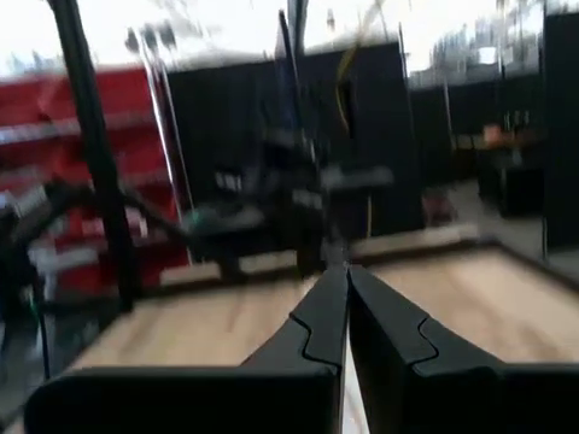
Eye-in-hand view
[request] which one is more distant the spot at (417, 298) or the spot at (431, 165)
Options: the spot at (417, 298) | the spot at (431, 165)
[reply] the spot at (431, 165)
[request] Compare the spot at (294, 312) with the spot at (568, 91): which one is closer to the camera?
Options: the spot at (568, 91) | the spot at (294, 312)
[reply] the spot at (294, 312)
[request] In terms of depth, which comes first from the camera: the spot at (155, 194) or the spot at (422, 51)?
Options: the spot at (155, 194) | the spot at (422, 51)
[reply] the spot at (155, 194)
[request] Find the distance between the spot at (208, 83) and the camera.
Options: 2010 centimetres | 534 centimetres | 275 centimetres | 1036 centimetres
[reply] 275 centimetres
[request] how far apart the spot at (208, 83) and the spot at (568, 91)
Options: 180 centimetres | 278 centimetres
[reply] 278 centimetres
